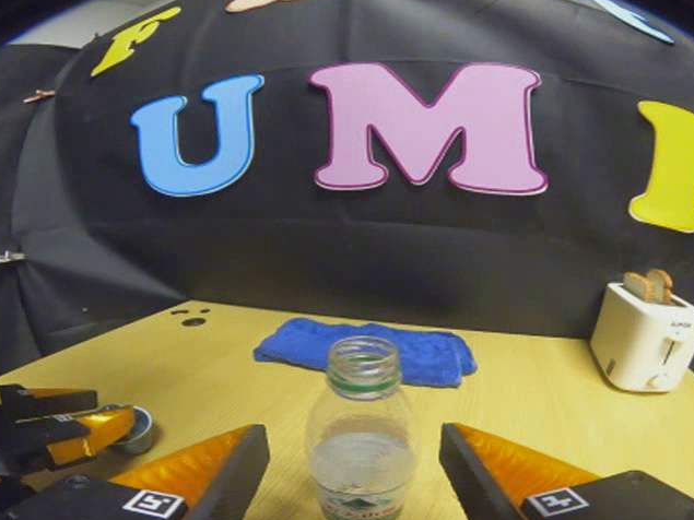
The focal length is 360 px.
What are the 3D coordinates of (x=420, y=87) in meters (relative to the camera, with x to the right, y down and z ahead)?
(0.118, -0.332, 0.511)

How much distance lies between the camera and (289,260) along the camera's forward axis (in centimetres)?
68.9

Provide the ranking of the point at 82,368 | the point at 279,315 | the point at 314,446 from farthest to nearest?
1. the point at 279,315
2. the point at 82,368
3. the point at 314,446

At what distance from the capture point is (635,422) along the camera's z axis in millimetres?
292

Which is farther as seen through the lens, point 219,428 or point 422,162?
point 422,162

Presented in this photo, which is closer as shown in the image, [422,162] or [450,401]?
[450,401]

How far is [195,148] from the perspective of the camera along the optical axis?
622 millimetres

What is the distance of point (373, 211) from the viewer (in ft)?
2.01

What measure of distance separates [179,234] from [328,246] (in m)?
0.34

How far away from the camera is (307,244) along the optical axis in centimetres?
66.7

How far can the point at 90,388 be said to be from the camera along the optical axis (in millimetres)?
439

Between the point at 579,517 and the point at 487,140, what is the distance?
1.885 ft

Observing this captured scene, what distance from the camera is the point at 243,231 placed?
2.245 ft

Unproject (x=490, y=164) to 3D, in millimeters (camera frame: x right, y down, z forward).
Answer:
(232, -185, 523)

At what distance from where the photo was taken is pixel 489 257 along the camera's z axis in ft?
1.90

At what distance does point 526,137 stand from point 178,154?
2.127ft

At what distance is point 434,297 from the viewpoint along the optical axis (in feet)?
2.08

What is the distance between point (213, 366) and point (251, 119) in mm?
506

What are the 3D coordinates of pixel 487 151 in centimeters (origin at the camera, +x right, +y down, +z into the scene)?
(22.7, -20.9, 51.6)

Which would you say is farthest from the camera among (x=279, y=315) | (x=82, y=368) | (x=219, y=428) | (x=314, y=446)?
(x=279, y=315)

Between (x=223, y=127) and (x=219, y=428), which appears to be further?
(x=223, y=127)

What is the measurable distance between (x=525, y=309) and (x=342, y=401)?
0.54 meters

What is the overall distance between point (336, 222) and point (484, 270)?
28.7cm
